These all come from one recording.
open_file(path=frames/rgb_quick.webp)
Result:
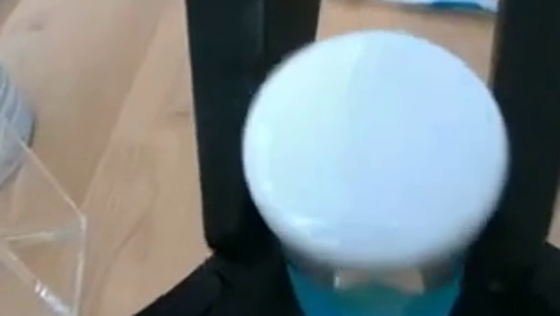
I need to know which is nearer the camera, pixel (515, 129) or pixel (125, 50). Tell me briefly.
pixel (515, 129)
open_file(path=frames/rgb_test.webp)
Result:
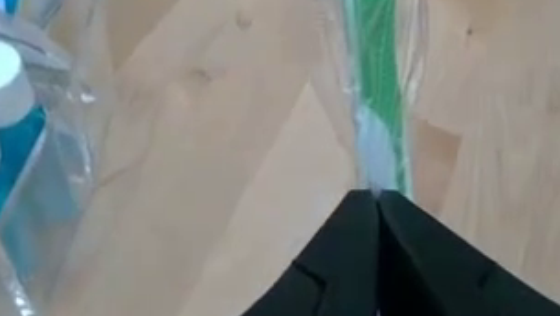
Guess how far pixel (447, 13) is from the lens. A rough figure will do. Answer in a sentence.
Its depth is about 39 centimeters.
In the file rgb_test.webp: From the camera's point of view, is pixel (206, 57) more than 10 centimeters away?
yes
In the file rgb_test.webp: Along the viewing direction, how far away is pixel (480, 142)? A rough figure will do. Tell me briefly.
Maybe 33 centimeters.
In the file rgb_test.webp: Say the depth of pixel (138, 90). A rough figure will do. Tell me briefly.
Estimated at 32 centimeters.
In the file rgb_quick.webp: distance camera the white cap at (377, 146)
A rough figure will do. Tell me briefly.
Close to 6 centimeters.
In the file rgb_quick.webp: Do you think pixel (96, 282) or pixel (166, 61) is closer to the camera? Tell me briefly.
Pixel (96, 282), it seems.
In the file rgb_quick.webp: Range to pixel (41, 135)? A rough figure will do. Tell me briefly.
Roughly 36 centimeters from the viewpoint.
